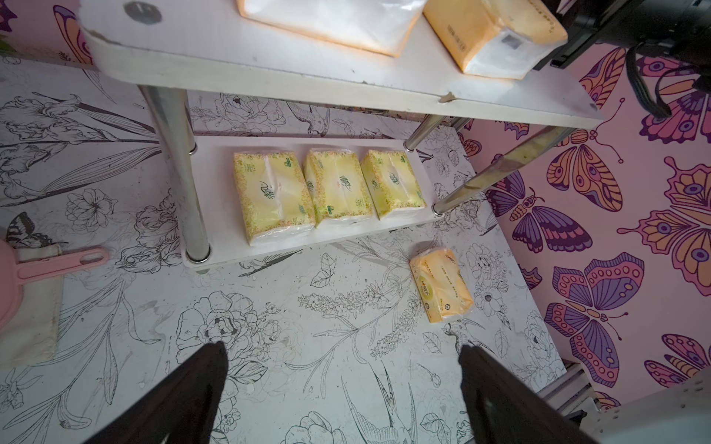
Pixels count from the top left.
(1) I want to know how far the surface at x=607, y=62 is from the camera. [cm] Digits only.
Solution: 53.9
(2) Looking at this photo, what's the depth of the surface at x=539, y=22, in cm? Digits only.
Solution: 19.1
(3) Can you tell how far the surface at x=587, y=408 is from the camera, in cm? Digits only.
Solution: 56.2
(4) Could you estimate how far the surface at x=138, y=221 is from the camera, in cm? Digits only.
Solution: 37.2
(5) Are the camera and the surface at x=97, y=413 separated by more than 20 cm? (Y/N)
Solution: Y
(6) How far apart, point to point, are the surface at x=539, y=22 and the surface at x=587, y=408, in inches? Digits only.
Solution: 30.4
